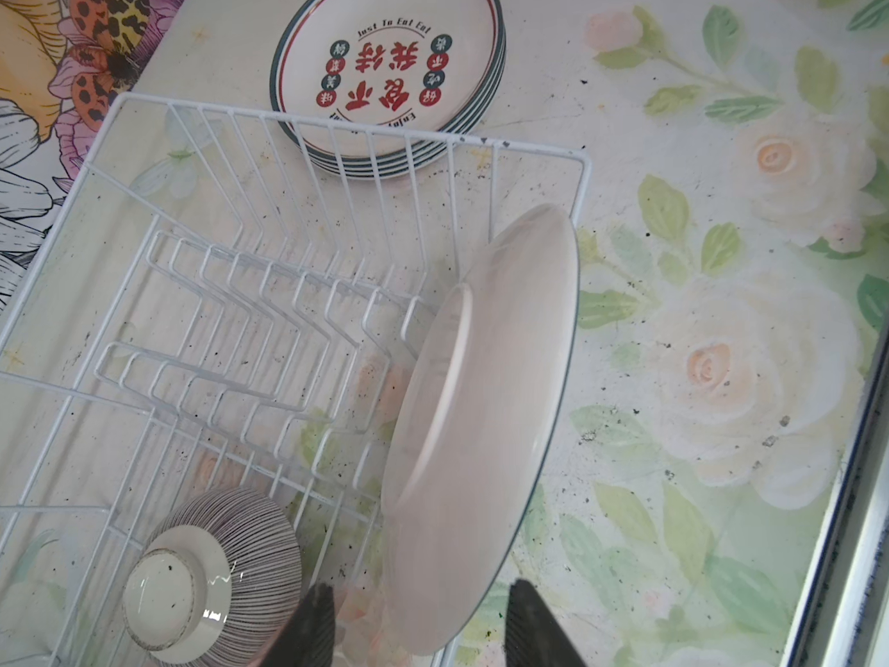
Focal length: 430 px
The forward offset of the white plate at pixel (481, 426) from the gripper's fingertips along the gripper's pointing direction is 5.3 cm.
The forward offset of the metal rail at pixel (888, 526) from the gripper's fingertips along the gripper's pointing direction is 11.3 cm.
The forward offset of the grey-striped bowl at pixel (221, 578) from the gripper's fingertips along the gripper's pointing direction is 11.2 cm.
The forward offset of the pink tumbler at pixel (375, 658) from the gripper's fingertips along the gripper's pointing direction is 11.3 cm.
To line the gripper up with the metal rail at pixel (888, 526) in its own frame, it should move 26.2 cm right and 9.6 cm down.
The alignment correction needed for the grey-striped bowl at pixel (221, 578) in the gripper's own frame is 11.4 cm left and 12.9 cm down.
